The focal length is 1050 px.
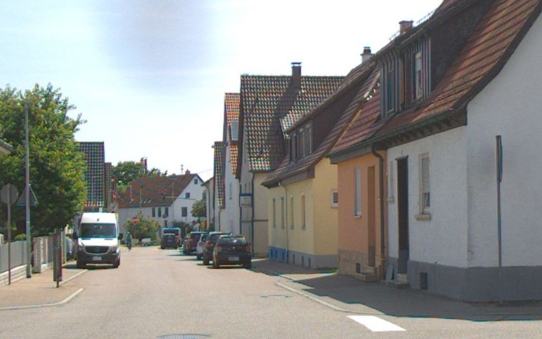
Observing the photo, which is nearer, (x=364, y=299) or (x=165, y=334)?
(x=165, y=334)

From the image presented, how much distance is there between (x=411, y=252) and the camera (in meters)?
25.8

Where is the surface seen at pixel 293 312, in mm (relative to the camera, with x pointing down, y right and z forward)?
(2585, 422, 19915)

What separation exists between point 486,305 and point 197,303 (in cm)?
635

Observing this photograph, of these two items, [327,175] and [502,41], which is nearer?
[502,41]

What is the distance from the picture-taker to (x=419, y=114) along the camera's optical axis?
2466cm

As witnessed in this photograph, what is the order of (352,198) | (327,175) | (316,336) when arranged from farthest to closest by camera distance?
(327,175) → (352,198) → (316,336)

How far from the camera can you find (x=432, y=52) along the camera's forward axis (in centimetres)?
2598

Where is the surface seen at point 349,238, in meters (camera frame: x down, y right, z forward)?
(2.13, 2.55, 33.83)

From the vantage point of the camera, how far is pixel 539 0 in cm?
2147

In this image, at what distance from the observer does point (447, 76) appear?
2570 centimetres

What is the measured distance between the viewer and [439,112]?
22.0 m

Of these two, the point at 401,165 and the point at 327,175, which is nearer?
the point at 401,165

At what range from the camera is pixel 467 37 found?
1024 inches

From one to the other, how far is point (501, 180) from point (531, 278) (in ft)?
6.96

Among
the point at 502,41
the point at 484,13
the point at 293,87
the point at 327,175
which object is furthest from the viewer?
the point at 293,87

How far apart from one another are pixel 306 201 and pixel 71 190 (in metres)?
12.3

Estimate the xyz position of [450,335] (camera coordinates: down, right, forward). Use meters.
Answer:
(2.27, 2.59, 14.87)

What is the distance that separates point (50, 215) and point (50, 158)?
2.72 metres

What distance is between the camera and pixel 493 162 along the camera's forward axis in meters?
21.2

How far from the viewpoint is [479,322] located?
17.0 meters

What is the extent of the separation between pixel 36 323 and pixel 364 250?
583 inches

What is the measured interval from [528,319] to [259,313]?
511cm
